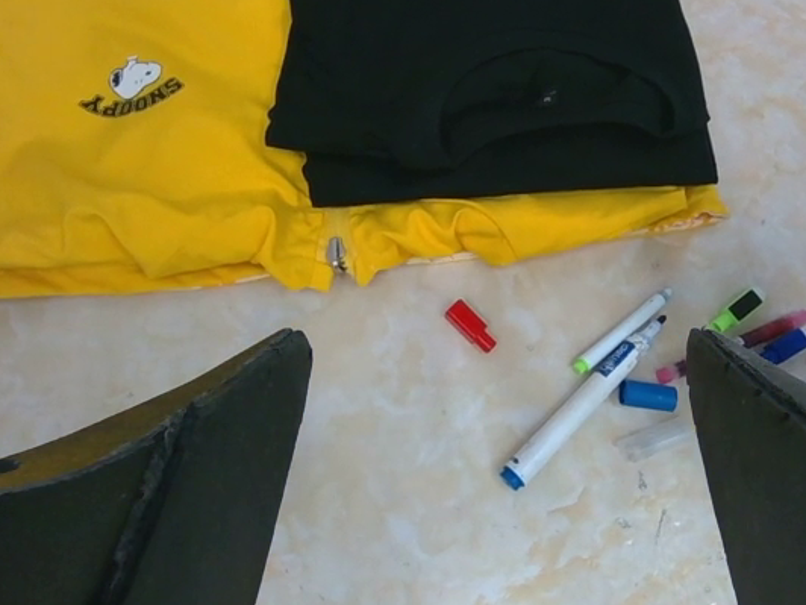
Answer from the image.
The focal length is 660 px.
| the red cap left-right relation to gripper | left |
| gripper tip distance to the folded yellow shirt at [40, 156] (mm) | 355 |
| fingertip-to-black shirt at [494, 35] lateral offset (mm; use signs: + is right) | -1 |
